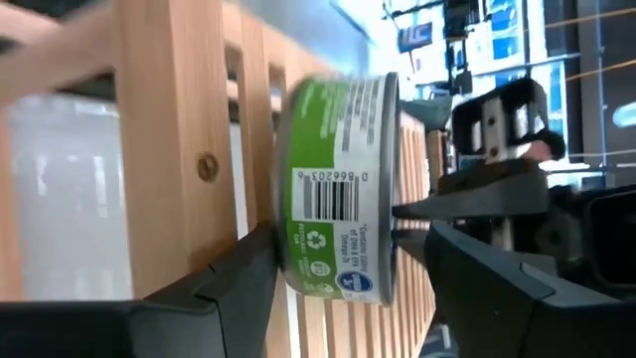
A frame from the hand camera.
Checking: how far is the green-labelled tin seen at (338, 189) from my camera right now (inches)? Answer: approximately 4 inches
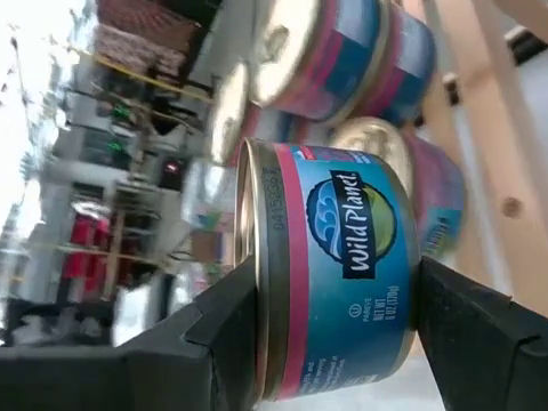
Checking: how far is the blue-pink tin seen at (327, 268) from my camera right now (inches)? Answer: approximately 4 inches
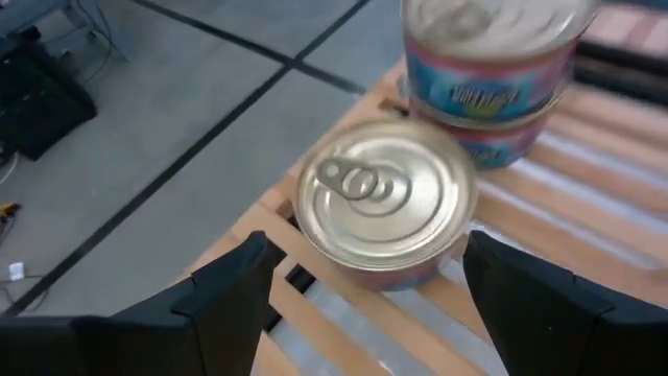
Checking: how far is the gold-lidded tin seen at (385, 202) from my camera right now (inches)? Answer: approximately 6 inches
